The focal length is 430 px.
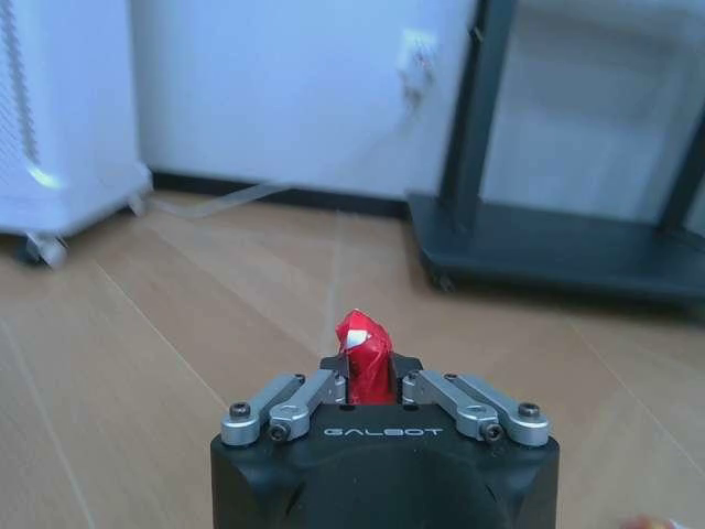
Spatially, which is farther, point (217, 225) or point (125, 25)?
point (217, 225)

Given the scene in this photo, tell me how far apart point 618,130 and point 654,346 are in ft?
1.984

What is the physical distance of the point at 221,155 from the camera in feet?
3.526

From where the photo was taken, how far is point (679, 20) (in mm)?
940

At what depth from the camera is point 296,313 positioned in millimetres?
650

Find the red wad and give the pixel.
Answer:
(364,351)

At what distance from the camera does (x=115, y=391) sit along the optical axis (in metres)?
0.457

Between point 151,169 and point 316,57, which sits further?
point 151,169

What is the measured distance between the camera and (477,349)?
0.616 meters

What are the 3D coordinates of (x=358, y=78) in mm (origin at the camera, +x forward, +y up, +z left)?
(996, 441, -25)

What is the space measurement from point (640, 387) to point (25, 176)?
0.906 metres

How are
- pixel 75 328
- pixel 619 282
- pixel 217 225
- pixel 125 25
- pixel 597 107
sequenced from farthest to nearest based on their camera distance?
pixel 597 107 → pixel 217 225 → pixel 125 25 → pixel 619 282 → pixel 75 328

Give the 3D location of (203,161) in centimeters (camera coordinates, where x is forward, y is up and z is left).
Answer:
(108.1, 27.0, 36.5)

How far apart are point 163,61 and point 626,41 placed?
105.3cm

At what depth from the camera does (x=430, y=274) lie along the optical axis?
2.722 ft

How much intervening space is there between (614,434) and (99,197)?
83.9 cm

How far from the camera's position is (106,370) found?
1.587 feet

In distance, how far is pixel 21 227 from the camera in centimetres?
64.1
